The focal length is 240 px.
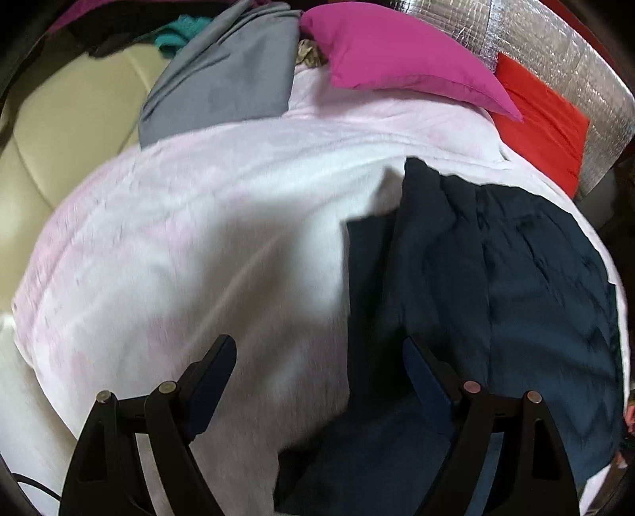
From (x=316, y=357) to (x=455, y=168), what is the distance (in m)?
0.342

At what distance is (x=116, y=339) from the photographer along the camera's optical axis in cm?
15.3

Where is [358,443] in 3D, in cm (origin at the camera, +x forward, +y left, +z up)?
(9.8, -2.1, -8.4)

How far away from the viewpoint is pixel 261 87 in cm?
31.2

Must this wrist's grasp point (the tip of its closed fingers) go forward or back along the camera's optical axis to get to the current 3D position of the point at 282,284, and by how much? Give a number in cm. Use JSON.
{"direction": "forward", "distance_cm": 5.8}

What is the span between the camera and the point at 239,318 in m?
0.173

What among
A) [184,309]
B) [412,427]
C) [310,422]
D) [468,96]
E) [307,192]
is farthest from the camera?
[468,96]

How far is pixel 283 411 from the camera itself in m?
0.147

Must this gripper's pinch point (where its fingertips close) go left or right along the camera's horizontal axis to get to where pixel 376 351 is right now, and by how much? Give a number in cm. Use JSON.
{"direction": "right", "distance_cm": 3.1}

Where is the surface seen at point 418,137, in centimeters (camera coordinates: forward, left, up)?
(35.3, -17.7, 23.5)

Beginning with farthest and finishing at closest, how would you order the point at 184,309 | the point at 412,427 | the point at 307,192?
the point at 307,192, the point at 184,309, the point at 412,427

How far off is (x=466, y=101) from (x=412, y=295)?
0.434 m

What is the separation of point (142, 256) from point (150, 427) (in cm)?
19.6

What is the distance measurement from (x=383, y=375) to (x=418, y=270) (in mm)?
65

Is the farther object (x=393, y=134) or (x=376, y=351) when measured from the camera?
(x=393, y=134)

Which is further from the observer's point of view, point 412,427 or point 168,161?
point 168,161

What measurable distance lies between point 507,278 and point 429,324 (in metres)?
0.081

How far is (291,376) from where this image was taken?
0.521ft

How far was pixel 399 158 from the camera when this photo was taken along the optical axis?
281 mm

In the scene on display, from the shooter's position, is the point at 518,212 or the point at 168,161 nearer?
the point at 518,212

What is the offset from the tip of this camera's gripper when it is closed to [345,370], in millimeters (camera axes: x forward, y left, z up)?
(33, -21, -35)

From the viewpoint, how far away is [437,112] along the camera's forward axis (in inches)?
13.04

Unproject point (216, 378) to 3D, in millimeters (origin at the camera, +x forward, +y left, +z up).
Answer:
(85, 40, -42)

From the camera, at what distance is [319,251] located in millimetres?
205

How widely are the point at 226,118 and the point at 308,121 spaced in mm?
132

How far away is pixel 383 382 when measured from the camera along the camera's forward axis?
0.366 feet

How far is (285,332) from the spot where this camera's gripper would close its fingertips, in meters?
0.049
